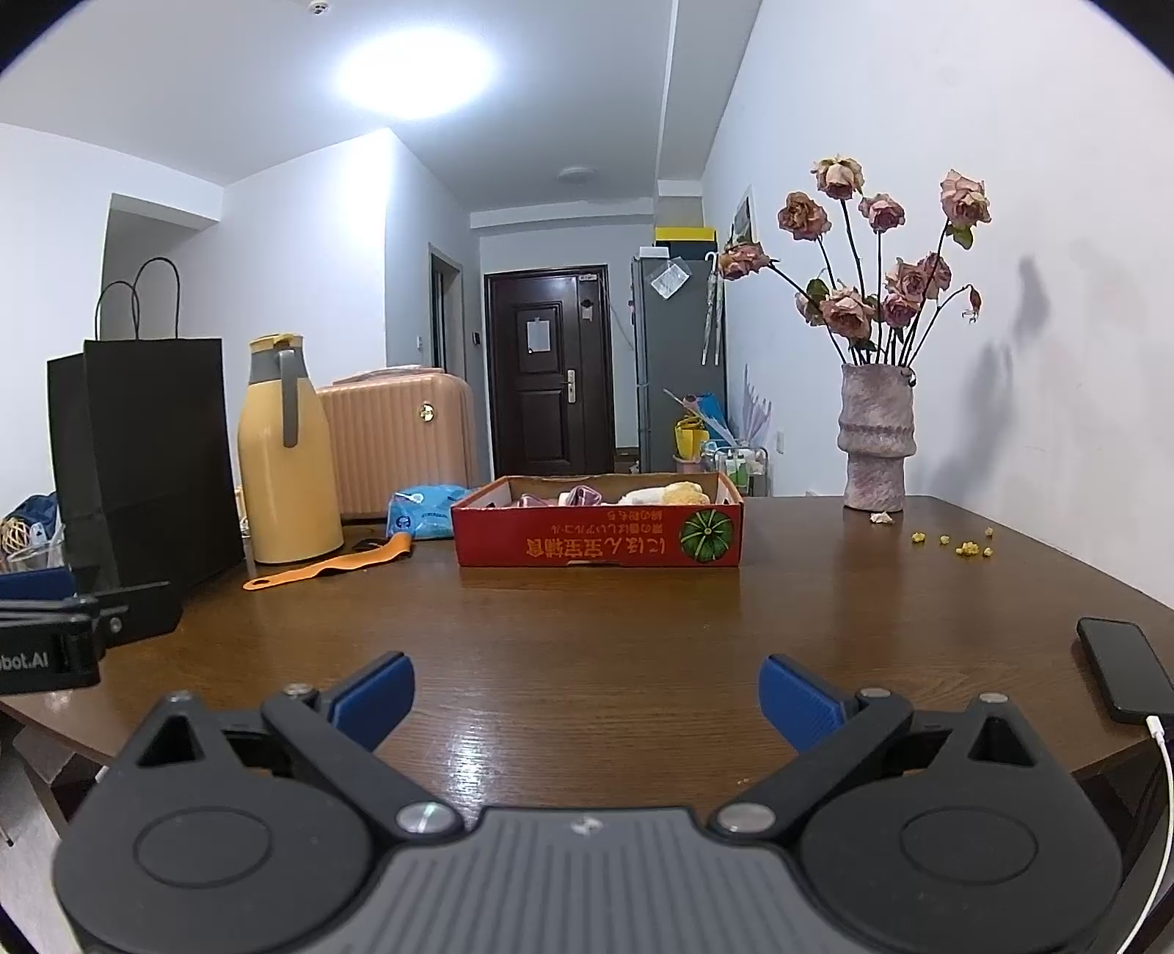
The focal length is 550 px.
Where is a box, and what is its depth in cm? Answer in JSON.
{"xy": [495, 534], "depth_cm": 60.7}
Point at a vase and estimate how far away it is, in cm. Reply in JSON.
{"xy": [878, 392], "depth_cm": 74.4}
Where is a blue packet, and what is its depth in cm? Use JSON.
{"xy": [422, 511], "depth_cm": 74.8}
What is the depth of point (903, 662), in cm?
35.1
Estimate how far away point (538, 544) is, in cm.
60.4
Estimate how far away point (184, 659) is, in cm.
38.6
